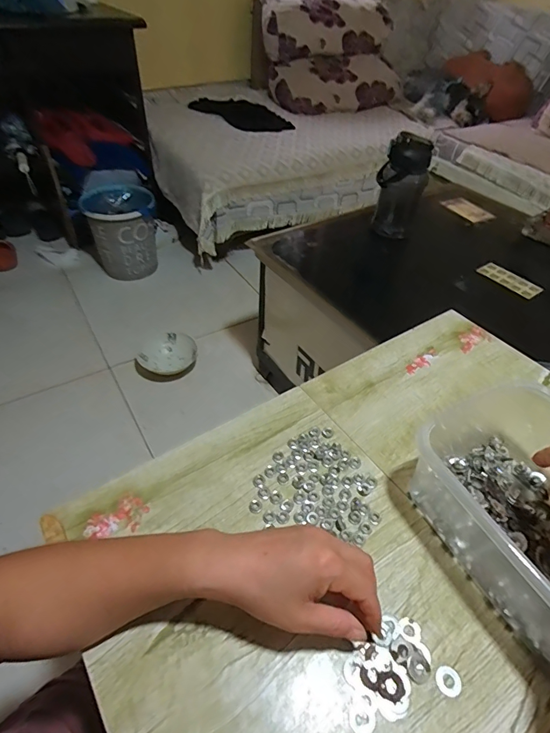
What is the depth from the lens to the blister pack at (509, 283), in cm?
90.7
